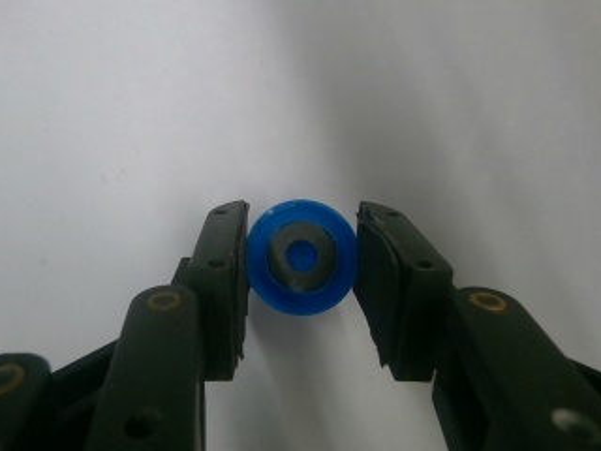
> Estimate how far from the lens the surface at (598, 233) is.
5.5in
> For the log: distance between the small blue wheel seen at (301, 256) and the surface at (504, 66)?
4.0in
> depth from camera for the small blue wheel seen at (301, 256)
3.9in
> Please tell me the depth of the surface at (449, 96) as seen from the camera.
5.5in
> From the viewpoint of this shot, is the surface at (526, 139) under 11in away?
Yes
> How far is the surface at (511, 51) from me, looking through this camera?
5.7in
